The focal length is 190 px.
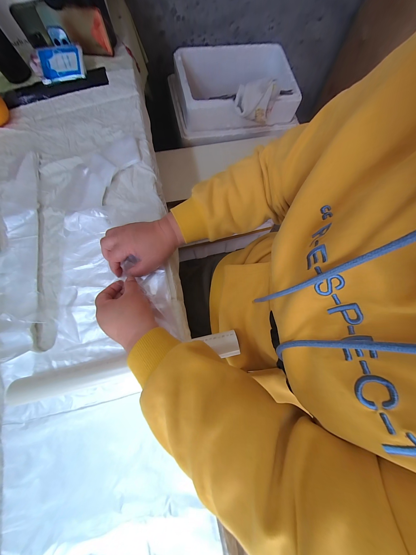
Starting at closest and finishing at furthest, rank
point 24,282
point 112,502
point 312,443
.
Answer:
point 312,443, point 112,502, point 24,282

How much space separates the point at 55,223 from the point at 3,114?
0.952 ft

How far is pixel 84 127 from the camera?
1.392 feet

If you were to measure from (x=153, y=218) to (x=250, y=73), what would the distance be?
0.867 metres

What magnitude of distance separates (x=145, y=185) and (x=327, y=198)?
0.349 m

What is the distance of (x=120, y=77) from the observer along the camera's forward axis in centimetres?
45.2

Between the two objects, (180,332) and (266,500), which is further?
(180,332)

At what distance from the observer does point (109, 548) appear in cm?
26.2

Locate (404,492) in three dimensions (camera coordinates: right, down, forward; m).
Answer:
(0.123, 0.134, 0.117)

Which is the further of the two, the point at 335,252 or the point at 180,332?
the point at 180,332

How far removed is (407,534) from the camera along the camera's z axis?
105mm

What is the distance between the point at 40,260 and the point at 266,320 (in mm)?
440

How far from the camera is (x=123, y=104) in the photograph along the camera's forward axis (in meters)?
0.440

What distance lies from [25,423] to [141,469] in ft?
0.651

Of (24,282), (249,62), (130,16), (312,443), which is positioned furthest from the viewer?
(249,62)

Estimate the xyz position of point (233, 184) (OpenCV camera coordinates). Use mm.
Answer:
(41, -149, 299)

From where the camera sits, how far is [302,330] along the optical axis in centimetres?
19.3

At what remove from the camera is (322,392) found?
0.553 ft

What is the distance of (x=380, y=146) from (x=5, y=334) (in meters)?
0.557

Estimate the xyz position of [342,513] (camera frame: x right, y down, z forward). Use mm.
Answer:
(88, 155, 122)

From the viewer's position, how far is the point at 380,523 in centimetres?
11.2

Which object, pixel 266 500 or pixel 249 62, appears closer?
pixel 266 500

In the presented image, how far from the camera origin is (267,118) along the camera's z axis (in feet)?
2.221
